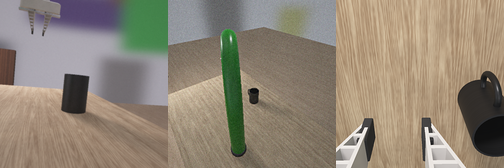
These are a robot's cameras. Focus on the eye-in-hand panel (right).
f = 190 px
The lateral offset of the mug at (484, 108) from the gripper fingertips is 11cm right.
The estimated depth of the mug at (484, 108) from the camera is 27cm.
